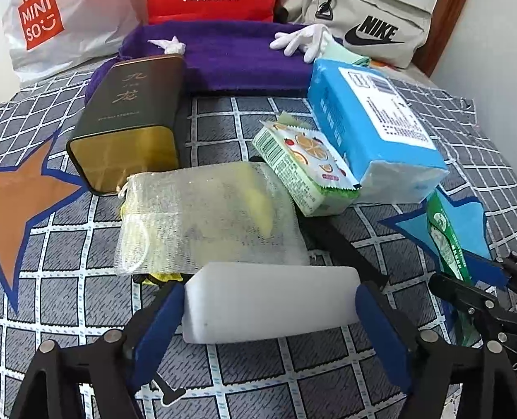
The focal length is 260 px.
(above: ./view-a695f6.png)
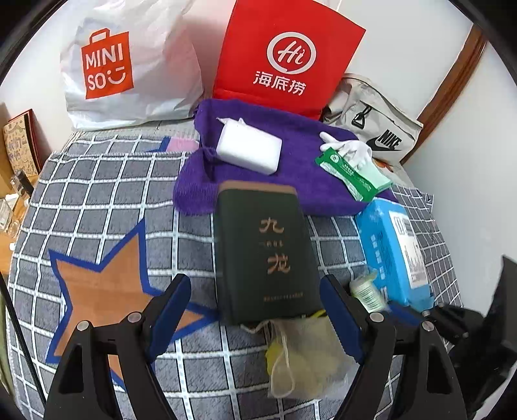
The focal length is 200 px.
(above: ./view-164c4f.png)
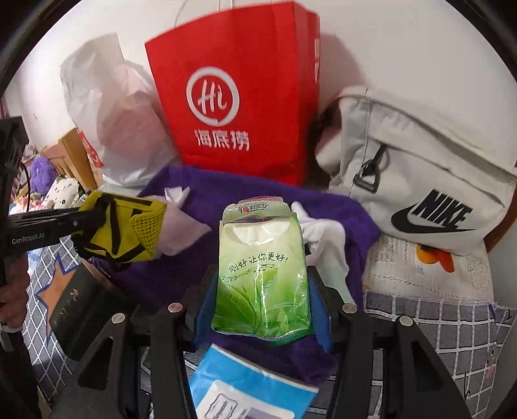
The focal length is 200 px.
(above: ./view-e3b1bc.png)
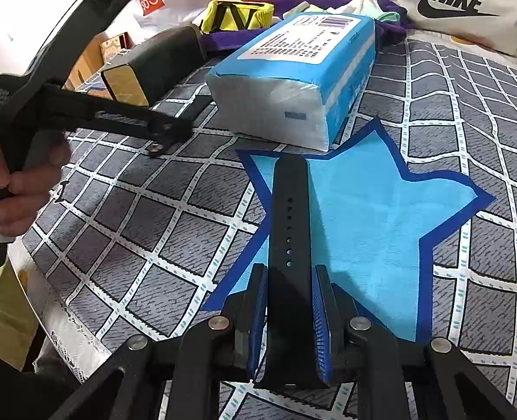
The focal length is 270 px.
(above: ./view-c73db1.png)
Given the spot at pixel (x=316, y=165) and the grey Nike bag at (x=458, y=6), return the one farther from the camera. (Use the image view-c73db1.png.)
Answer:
The grey Nike bag at (x=458, y=6)
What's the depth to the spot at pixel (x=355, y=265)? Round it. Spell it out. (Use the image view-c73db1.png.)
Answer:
Twelve centimetres
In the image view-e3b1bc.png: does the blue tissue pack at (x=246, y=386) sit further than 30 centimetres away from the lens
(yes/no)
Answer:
No
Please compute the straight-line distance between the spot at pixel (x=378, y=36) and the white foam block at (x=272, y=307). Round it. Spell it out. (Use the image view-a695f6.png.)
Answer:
Fifty-three centimetres
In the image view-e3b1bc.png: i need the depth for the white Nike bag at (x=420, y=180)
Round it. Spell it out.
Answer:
Seventeen centimetres
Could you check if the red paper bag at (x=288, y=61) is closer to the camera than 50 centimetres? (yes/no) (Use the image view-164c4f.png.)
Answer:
Yes
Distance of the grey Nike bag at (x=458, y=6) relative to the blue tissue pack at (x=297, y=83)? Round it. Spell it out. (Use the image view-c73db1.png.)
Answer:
Thirty-nine centimetres
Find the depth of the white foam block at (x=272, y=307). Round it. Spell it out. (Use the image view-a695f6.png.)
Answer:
Ten centimetres
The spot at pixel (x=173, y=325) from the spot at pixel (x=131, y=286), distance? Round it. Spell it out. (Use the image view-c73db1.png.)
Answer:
Four centimetres
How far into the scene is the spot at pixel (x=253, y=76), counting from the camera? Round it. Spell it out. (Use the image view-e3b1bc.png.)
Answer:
Eighteen centimetres
